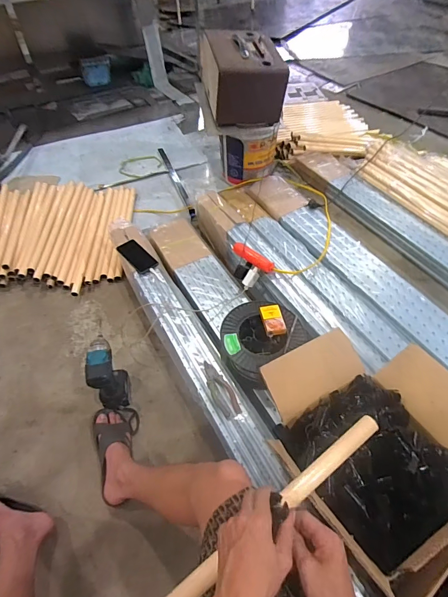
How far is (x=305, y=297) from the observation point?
1.128 m

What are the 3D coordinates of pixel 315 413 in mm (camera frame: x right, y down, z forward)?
(213, 268, 817)

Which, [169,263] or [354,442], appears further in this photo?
[169,263]

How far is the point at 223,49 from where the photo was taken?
1.368 metres

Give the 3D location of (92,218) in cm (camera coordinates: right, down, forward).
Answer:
(-58.9, -35.6, 157.1)

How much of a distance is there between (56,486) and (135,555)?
0.907ft

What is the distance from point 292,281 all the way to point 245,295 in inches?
6.84

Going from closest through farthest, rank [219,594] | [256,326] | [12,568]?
[219,594]
[12,568]
[256,326]

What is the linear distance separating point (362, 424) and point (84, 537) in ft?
2.419

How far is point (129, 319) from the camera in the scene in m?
1.261

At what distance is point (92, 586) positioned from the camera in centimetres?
79.1

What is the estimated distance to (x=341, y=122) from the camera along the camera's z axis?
6.699 feet

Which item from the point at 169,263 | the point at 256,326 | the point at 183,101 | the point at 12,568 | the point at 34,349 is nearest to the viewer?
the point at 12,568

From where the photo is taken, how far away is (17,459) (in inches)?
38.50

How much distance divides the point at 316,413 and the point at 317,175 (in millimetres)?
1317

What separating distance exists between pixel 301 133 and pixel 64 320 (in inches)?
59.41

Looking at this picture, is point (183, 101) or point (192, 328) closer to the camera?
point (192, 328)

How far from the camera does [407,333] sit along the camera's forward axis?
1.130m

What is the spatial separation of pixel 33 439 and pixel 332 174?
1.640 meters

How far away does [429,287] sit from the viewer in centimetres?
135.4

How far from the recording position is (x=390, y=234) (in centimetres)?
146.1

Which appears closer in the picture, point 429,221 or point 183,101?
point 429,221

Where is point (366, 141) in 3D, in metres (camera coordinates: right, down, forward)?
(0.704, -0.776, 1.733)
